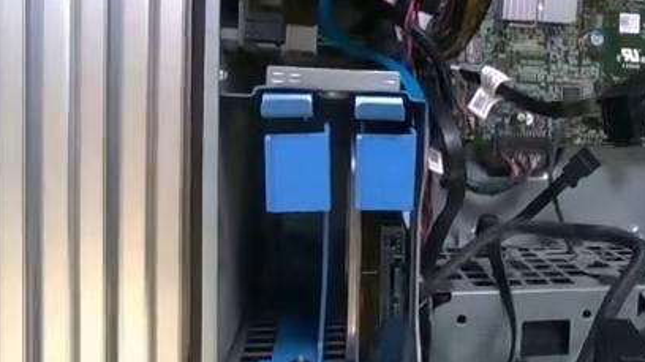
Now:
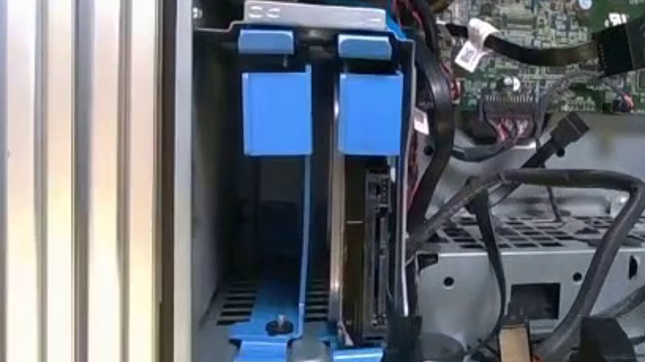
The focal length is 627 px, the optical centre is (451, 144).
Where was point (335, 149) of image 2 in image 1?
[352, 202]
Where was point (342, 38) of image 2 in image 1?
[359, 101]
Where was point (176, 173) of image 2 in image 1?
[203, 232]
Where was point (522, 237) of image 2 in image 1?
[534, 272]
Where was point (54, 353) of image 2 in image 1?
out of view
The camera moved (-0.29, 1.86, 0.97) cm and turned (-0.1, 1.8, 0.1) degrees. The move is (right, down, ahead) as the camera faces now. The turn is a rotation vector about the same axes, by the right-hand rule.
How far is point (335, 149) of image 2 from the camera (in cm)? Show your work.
Same point in image 1: (352, 202)
Lens distortion: small
With the camera's turn undone = (352, 202) rotated by (0.1, -1.8, -0.1) degrees = (332, 201)
Shift in y = 201 − 149 = 52 px
Pixels from centre = 201 − 144 = 57 px
Depth = (focal length × move down − pixels from centre × move ahead) ÷ shift = (627 × 1.86 − 57 × 0.97) ÷ 52 = (1166.22 − 55.29) ÷ 52 = 1110.93 ÷ 52 = 21.4 cm
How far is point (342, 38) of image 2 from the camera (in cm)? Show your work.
Same point in image 1: (359, 101)
Lens distortion: small
With the camera's turn undone = (359, 101) rotated by (0.1, -1.8, -0.1) degrees = (339, 100)
Shift in y = 100 − 38 = 62 px
Pixels from centre = 100 − 144 = -44 px
Depth = (focal length × move down − pixels from centre × move ahead) ÷ shift = (627 × 1.86 − (-44) × 0.97) ÷ 62 = (1166.22 − (-42.68)) ÷ 62 = 1208.9 ÷ 62 = 19.5 cm
